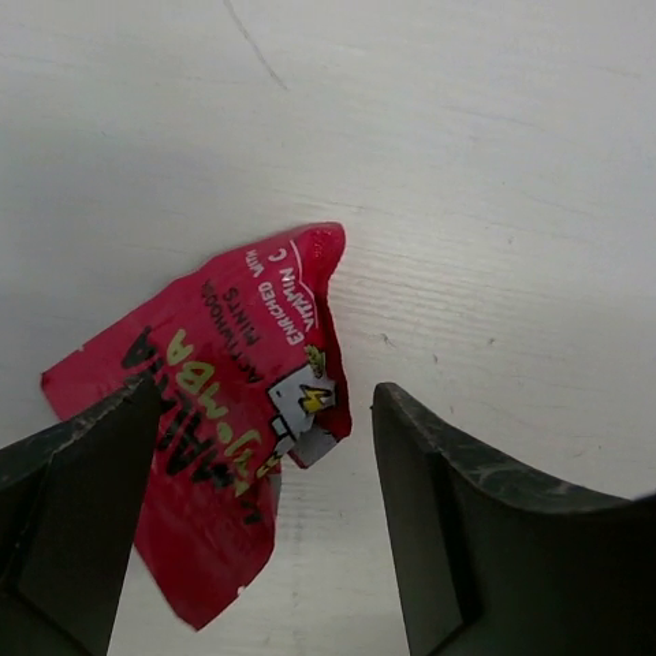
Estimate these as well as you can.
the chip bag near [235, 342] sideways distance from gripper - 0.7 cm left
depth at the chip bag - 14.4 cm
